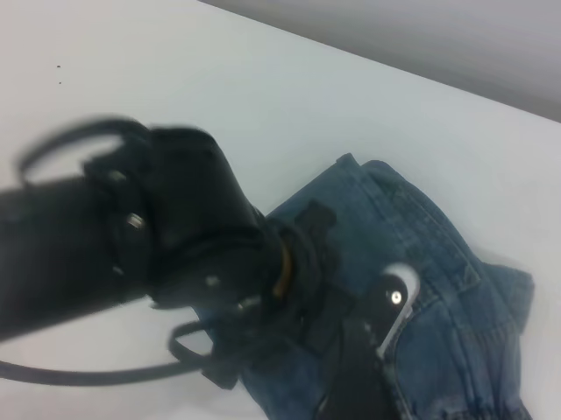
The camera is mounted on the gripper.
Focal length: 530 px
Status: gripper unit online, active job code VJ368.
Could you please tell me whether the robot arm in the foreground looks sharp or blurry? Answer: The robot arm in the foreground looks blurry, especially toward the left side.
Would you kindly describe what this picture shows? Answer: A dark robotic arm or gripper with a cable reaches over a bunched-up piece of blue denim lying on a pale, plain surface.
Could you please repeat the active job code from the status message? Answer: The job code is VJ368.
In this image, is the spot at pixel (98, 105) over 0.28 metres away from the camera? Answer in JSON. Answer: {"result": true}
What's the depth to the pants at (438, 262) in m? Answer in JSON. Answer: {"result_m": 0.454}
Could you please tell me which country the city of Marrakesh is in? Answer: Marrakesh is in Morocco.
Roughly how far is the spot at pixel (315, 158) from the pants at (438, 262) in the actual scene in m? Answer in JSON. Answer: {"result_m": 0.168}
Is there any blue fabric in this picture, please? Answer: Yes, there is.
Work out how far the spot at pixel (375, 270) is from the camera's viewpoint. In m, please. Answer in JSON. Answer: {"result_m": 0.449}
